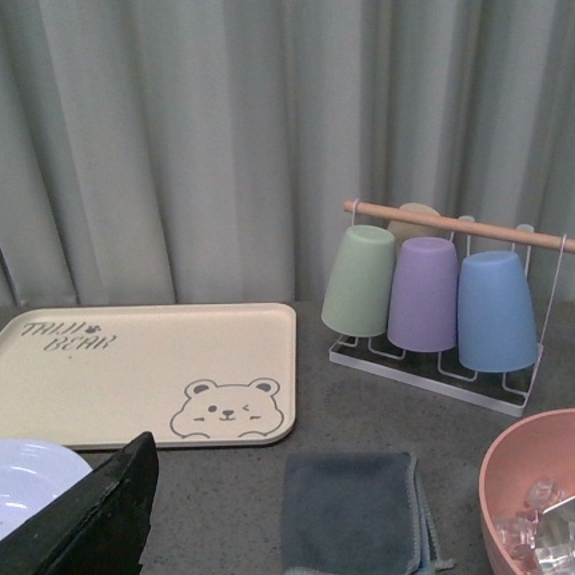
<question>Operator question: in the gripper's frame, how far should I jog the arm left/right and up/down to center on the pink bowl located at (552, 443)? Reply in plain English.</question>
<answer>It's 17.3 cm right and 22.1 cm down.</answer>
